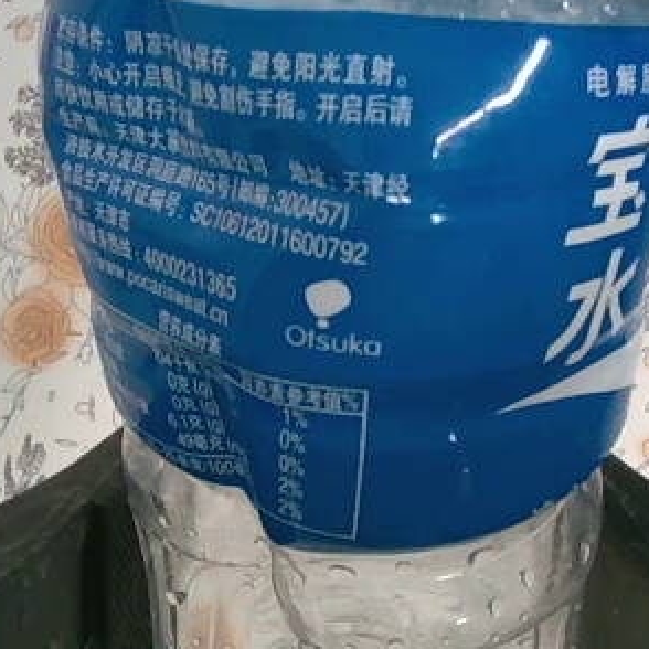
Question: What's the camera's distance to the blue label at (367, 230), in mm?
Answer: 63 millimetres

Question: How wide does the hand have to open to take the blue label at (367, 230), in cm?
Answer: 5.1 centimetres

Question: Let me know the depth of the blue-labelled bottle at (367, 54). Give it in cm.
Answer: 5.9 centimetres

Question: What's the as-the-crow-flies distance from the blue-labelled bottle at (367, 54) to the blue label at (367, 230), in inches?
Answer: 0.5 inches

